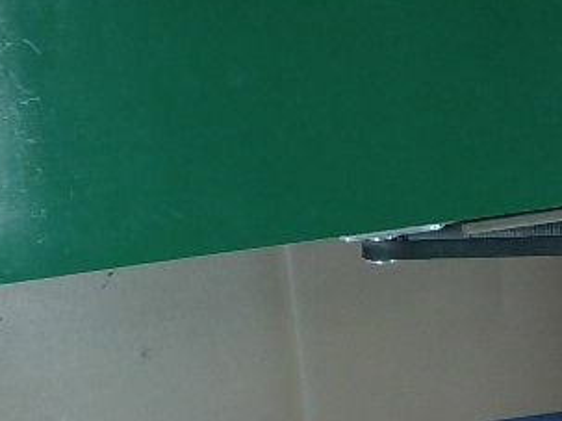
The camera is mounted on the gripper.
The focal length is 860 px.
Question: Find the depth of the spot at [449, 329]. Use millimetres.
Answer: 498 mm

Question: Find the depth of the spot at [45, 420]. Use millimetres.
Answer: 496 mm

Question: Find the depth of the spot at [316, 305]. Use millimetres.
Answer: 487 mm

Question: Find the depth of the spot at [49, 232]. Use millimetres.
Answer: 387 mm

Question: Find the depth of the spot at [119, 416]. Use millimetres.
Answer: 499 mm

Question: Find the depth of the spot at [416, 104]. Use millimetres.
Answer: 382 mm

